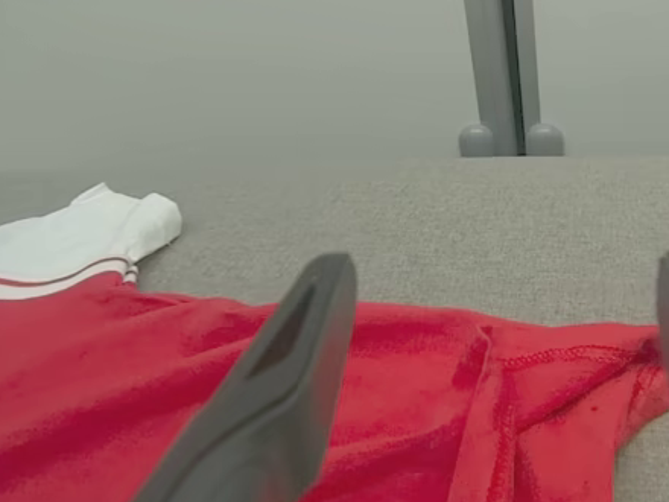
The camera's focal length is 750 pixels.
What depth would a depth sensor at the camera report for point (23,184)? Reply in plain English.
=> It's about 22.4 inches away.
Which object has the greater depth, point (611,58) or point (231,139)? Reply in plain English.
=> That would be point (231,139).
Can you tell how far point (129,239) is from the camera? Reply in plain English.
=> Roughly 16.4 inches from the viewpoint.
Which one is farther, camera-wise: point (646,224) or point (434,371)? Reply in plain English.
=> That's point (646,224).
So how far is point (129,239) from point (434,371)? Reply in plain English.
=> Roughly 8.1 inches.
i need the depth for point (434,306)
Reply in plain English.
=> Looks like 12.8 inches.
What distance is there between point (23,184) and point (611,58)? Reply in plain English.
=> 20.4 inches
